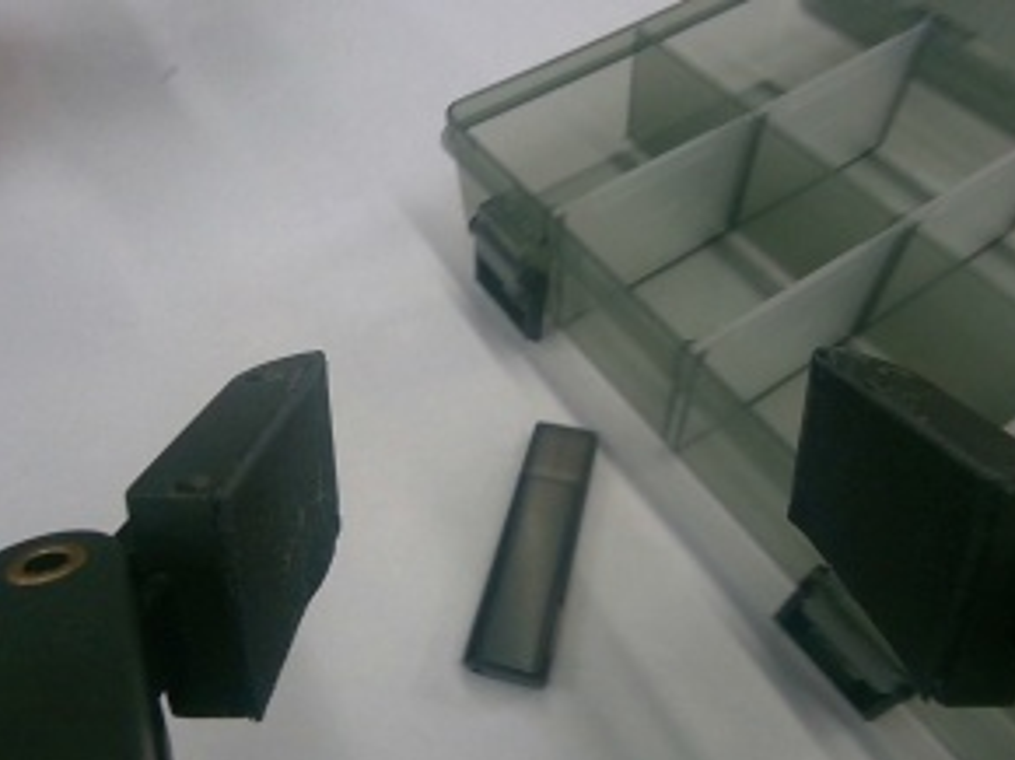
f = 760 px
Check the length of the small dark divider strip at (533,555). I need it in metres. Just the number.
0.060
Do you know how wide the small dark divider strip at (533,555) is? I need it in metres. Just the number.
0.016
